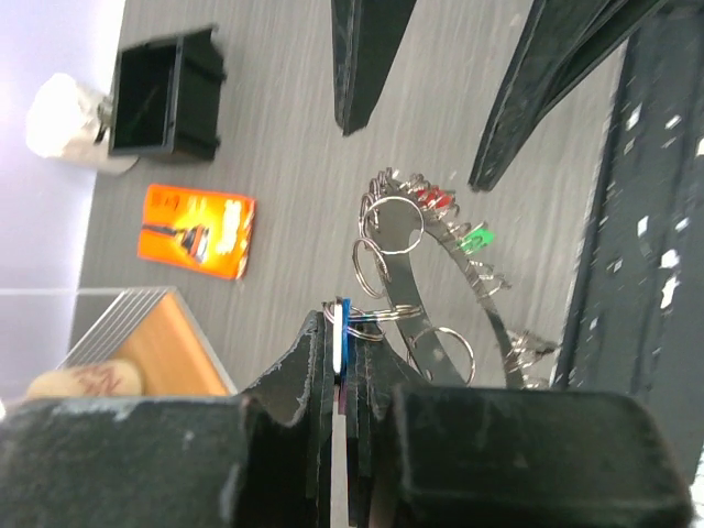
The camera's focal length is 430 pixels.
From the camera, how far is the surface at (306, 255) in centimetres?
50.8 cm.
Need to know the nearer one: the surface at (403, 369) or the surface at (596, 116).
The surface at (403, 369).
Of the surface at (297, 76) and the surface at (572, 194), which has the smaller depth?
The surface at (572, 194).
